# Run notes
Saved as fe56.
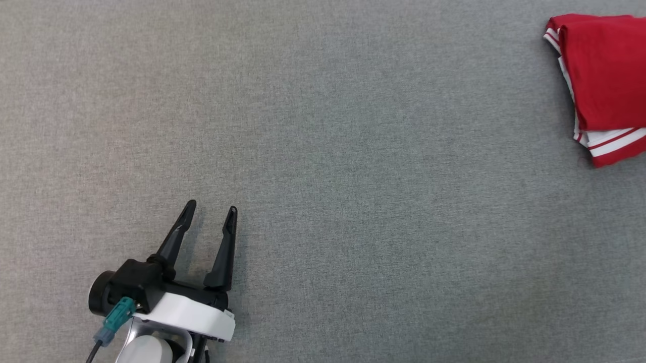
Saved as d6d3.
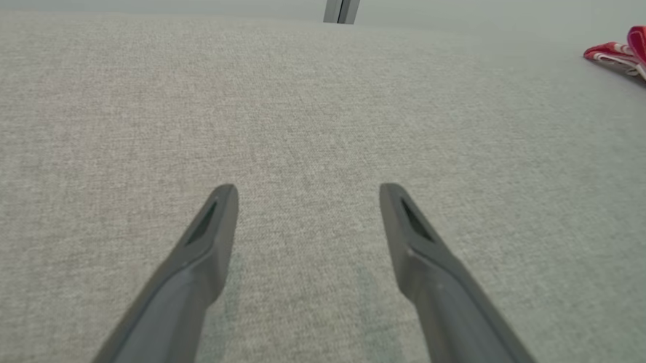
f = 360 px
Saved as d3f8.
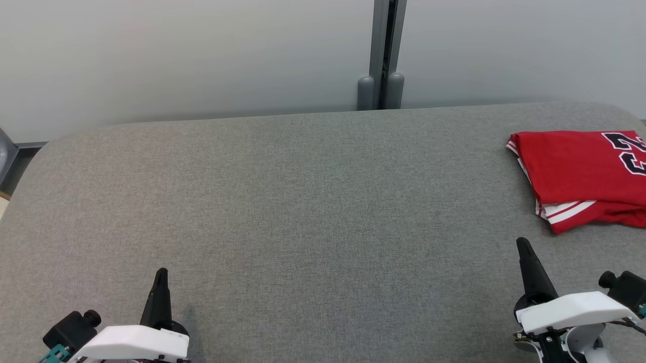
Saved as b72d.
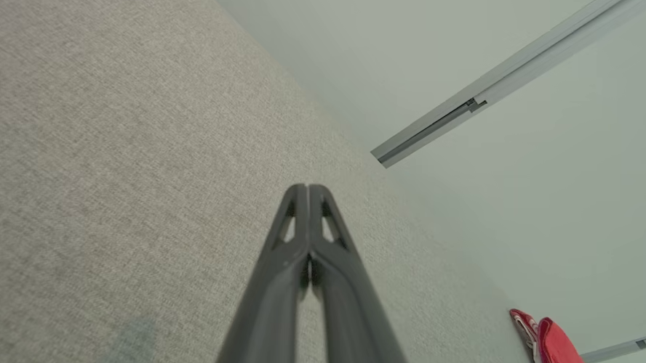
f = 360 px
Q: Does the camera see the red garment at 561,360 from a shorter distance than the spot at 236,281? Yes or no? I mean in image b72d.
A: no
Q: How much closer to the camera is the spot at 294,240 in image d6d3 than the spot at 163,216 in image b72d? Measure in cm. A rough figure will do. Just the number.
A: 5
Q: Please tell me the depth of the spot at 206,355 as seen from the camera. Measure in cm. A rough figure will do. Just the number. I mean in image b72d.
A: 17
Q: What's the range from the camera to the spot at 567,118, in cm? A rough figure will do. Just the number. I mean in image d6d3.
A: 25
